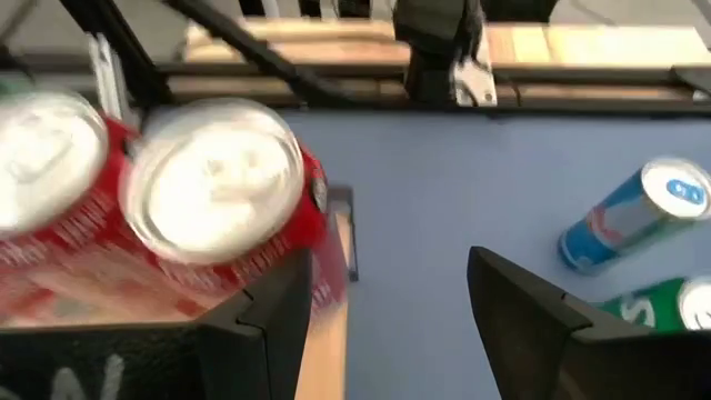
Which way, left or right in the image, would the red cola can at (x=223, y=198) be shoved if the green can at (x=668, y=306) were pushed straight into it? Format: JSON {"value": "left"}
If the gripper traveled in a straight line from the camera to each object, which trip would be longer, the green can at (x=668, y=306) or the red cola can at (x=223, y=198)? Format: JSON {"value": "the green can"}
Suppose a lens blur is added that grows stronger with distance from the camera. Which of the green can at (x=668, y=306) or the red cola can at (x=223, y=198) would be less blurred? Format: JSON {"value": "the red cola can"}
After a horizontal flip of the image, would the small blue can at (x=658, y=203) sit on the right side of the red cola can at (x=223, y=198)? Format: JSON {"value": "no"}
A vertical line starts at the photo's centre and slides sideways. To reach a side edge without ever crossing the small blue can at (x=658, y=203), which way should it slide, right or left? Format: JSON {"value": "left"}
